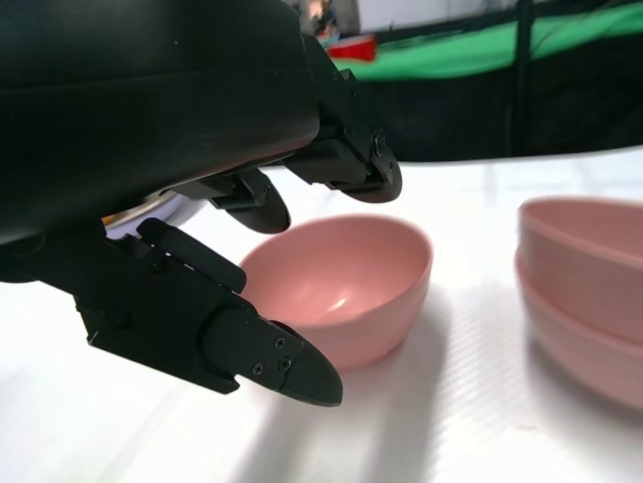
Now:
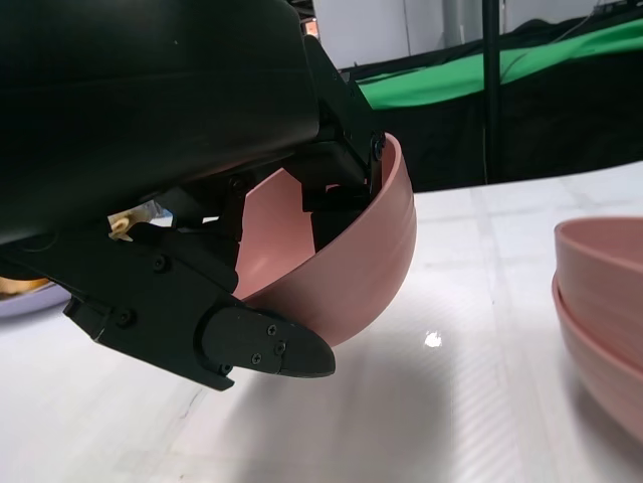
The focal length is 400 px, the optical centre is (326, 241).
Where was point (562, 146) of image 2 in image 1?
[587, 123]
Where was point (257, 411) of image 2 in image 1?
hidden
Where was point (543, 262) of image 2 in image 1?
hidden
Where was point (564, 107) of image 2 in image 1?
[593, 84]
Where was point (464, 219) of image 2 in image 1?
[476, 192]
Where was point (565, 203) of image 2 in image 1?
[571, 182]
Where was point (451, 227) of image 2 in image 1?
[463, 199]
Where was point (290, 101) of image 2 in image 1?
on the gripper
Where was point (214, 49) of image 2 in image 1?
on the gripper
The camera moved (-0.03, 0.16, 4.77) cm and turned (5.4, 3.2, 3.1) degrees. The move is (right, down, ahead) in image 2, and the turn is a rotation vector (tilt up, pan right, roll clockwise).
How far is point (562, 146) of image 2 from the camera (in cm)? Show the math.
Same point in image 1: (587, 123)
Lens distortion: small
Corrected for the turn = (587, 123) rotated by (-5.4, -3.2, -3.1) degrees = (545, 154)
Disparity in x = 545 - 562 = -17 px
Pixels from centre = 545 - 326 = 219 px
Depth = (focal length * move right - pixels from centre * move ahead) / disparity = (400 * (-0.03) - 219 * 4.77) / (-17) = (-12 - 1044.63) / (-17) = -1056.63 / (-17) = 62.2 cm
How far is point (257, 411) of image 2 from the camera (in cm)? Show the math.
Same point in image 1: hidden, so can't triangulate
Depth: about 20.8 cm
